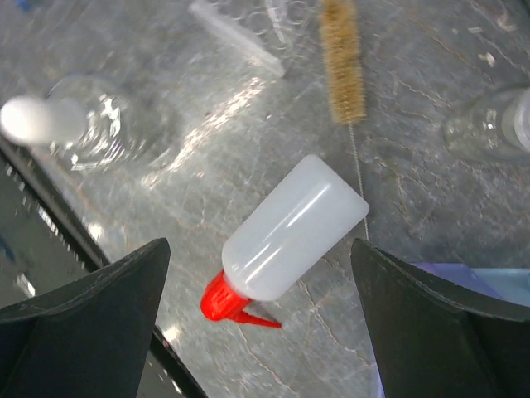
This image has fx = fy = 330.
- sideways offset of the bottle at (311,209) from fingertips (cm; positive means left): -3.4
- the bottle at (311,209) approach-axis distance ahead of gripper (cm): 5.2
